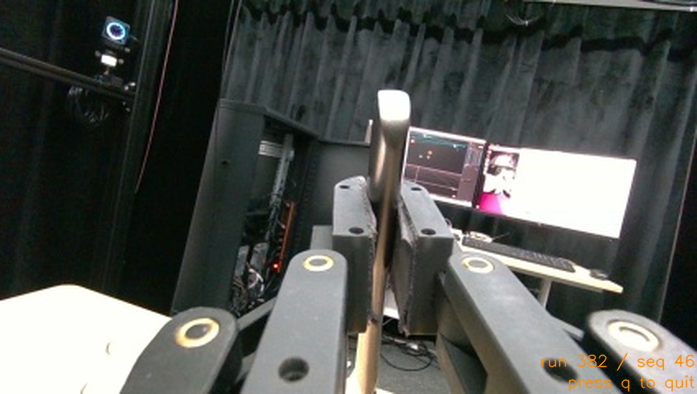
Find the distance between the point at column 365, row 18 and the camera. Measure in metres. 2.2m
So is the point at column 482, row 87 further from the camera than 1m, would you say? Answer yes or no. yes
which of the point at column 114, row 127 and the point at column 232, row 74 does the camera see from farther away the point at column 232, row 74
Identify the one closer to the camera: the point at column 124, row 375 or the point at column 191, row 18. the point at column 124, row 375
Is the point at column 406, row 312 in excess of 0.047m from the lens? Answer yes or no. yes
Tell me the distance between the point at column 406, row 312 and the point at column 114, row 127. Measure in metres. 1.6m
